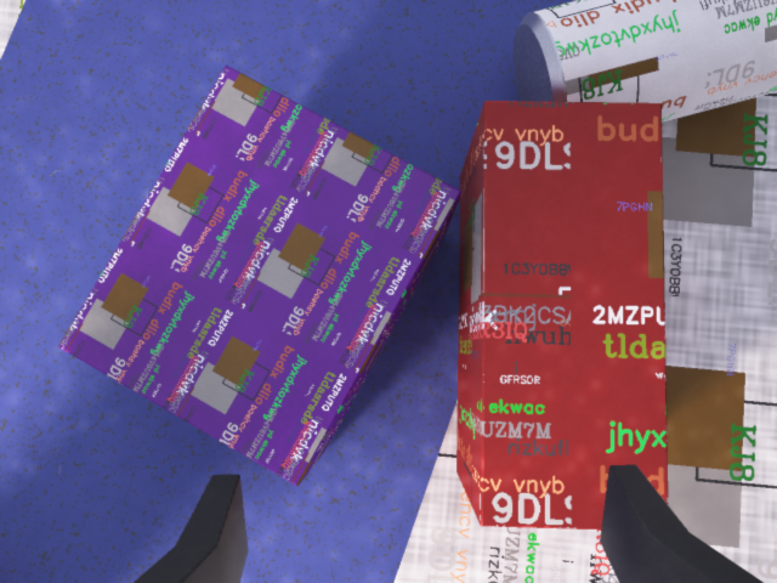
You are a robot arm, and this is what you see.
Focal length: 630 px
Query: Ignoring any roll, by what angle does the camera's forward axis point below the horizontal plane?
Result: Approx. 85 deg
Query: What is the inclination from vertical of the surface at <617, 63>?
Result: Approx. 71 deg
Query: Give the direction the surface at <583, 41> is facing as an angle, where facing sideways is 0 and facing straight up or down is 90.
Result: Approx. 87 deg
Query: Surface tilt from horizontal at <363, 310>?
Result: Approx. 0 deg
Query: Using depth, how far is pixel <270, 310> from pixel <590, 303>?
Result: Approx. 12.2 centimeters
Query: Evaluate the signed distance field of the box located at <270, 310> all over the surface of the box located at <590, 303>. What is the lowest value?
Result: Approx. 0.7 centimeters
